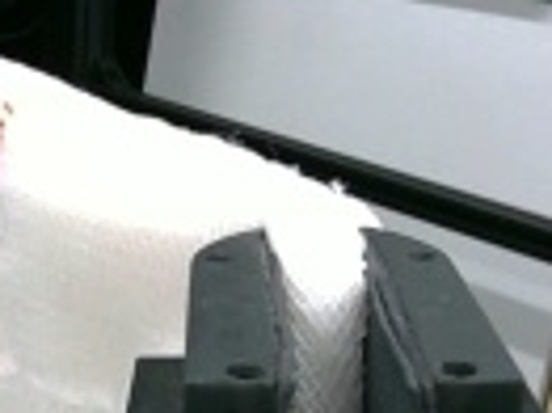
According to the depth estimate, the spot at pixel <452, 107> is 132.9cm from the camera.
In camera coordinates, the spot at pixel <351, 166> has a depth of 111.3cm.
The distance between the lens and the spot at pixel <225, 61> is 155.8cm.
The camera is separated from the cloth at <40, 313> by 14.9cm.
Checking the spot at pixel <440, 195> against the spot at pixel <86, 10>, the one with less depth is the spot at pixel <440, 195>.
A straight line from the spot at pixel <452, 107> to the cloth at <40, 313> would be 122.5cm long.
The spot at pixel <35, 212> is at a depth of 14.8cm.
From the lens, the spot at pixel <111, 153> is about 14.8cm away.
